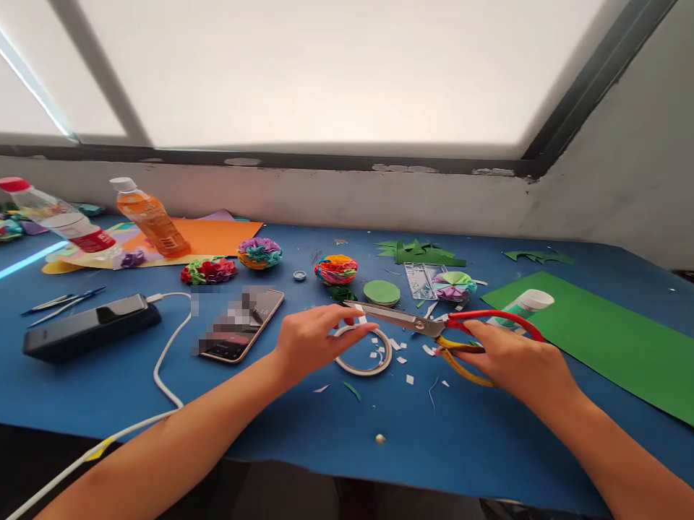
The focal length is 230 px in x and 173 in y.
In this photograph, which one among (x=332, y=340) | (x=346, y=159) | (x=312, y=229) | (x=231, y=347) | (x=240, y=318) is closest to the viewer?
(x=332, y=340)

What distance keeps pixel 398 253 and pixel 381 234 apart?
147mm

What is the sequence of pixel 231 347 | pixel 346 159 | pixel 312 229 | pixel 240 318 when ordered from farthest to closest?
pixel 312 229 → pixel 346 159 → pixel 240 318 → pixel 231 347

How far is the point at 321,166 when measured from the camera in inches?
22.04

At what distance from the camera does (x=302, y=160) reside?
0.554m

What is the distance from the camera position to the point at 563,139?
513 millimetres

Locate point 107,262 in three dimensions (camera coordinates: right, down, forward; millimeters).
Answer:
(-542, 7, 474)

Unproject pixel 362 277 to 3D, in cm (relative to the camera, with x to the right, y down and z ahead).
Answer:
(3.0, 4.6, 47.0)

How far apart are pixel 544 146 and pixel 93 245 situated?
3.286 feet

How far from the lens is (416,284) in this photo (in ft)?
1.523

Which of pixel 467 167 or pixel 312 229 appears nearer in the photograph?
pixel 467 167

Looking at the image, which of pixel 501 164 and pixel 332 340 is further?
pixel 501 164

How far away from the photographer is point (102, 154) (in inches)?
22.29

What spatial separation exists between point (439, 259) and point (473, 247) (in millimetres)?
147

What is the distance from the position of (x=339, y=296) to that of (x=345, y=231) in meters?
0.329

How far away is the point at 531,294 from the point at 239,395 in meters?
0.380

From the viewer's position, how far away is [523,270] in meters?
0.541

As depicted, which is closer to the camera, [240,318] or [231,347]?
[231,347]

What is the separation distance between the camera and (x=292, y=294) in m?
0.428

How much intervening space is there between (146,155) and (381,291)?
30.14 inches

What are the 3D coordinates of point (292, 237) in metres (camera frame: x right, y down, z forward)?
(-0.146, -0.079, 0.602)

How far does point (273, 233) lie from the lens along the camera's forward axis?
0.621 meters

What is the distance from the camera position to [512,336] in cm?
26.3
